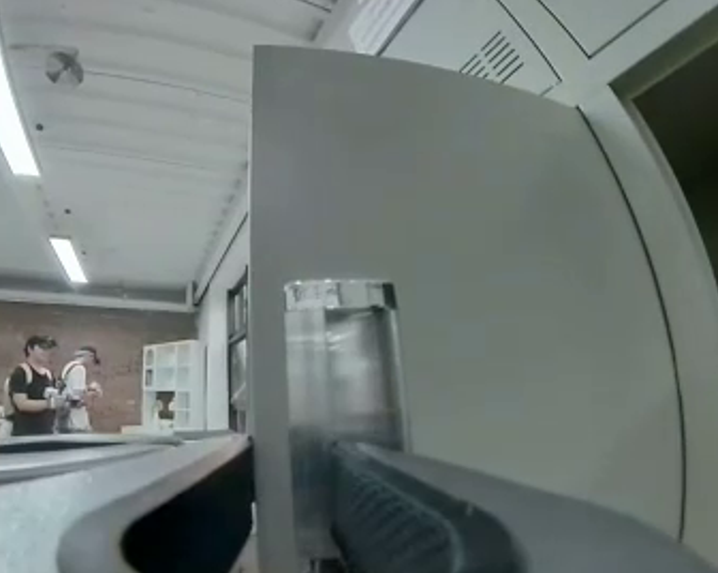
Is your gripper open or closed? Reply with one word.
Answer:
Open
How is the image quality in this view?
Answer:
The image is somewhat soft and hazy, with curved wide-angle distortion.
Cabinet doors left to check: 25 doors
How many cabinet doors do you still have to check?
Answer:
25 doors
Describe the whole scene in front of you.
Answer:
A large grey panel fills much of the view, with a shiny, clear or metallic upright piece in front of it near your gripper's fingers. On the left, two people wearing caps stand in a room with a brick wall and a white shelving unit. Long light fixtures hang below a pale ceiling.
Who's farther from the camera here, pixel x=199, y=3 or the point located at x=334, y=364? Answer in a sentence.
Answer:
As for pixel x=199, y=3 and the point located at x=334, y=364, the farther away is pixel x=199, y=3.
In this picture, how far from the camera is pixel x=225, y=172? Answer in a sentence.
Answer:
The z-distance from the camera to pixel x=225, y=172 is 2.375 metres.
